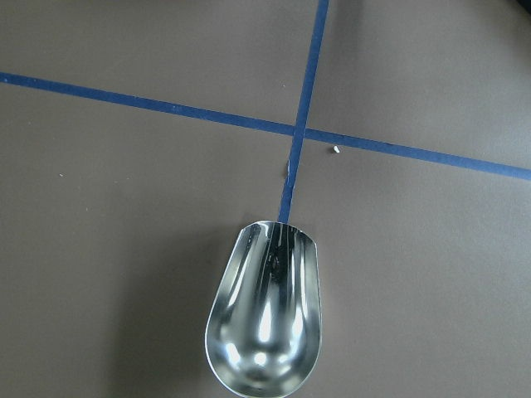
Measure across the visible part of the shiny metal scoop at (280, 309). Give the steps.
True size ≈ 9.6 cm
Edges: (211, 309), (319, 309)
Size in pixels = 319 − 211 = 108 px
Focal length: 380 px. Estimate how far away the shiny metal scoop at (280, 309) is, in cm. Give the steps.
Depth = focal length × true size / size in pixels = 380 × 9.6 / 108 = 33.8 cm
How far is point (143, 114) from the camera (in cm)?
36.8
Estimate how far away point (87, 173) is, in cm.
36.4
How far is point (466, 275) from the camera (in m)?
0.37
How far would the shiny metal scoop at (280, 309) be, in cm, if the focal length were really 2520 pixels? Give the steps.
Depth = focal length × true size / size in pixels = 2520 × 9.6 / 108 = 224.0 cm
